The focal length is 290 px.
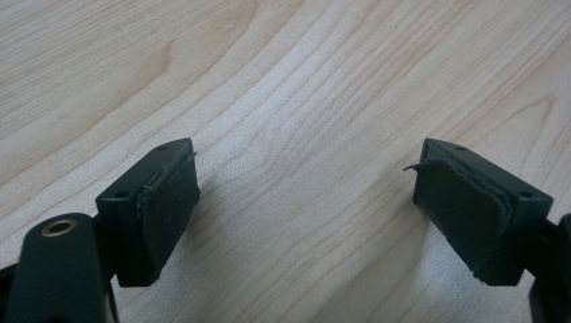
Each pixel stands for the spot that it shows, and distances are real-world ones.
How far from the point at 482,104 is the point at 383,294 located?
0.301 ft

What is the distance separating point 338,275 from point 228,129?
2.69 inches

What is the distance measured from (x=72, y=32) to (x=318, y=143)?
131 millimetres

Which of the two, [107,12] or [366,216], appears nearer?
[366,216]

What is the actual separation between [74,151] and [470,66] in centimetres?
17.4

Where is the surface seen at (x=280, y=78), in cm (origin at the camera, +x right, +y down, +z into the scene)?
(-0.2, -3.7, 13.0)

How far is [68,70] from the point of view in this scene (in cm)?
13.0

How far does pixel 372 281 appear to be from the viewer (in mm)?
95

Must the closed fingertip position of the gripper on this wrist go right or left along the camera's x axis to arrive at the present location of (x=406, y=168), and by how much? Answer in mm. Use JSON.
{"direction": "right", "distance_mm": 36}

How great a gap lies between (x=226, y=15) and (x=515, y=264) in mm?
150

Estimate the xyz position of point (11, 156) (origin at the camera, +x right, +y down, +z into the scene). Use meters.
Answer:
(-0.106, -0.002, 0.112)

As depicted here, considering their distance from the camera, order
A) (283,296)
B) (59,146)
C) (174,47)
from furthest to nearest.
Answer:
(174,47) > (59,146) > (283,296)

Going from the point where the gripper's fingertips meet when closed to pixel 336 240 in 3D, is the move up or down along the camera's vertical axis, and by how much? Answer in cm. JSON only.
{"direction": "down", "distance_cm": 2.5}

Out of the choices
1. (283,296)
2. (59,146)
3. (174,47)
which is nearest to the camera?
(283,296)

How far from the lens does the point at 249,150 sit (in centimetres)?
11.4

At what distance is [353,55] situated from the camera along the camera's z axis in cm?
13.6

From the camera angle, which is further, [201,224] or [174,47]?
[174,47]

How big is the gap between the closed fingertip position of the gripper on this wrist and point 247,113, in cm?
3.5

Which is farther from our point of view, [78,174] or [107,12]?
[107,12]

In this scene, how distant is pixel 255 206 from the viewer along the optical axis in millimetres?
105

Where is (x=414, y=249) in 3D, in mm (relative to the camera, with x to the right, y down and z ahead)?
(44, 30, 99)

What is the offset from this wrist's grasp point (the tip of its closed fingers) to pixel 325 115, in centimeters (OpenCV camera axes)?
(0.7, -2.1, 1.0)

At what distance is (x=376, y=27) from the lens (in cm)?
14.4

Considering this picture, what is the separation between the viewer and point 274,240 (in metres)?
0.10

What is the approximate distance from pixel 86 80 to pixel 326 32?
0.367ft

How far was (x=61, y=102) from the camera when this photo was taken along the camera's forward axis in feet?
0.40

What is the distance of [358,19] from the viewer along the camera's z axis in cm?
14.6
